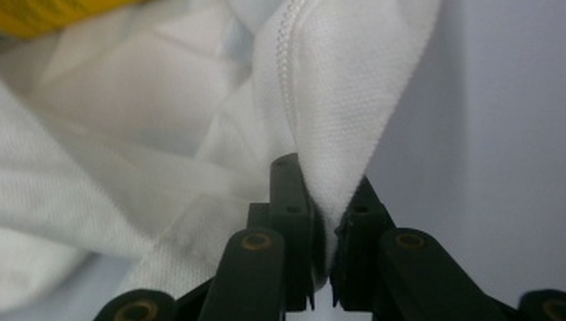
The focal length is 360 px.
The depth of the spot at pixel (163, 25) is 0.155 m.
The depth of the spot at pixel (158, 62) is 0.147 m.
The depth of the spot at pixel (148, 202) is 0.124 m.
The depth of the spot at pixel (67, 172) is 0.119 m.
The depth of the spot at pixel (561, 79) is 0.136 m.
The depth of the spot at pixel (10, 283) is 0.140 m.
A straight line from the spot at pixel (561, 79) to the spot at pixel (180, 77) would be 0.146 m long.
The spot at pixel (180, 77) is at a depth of 0.146 m.
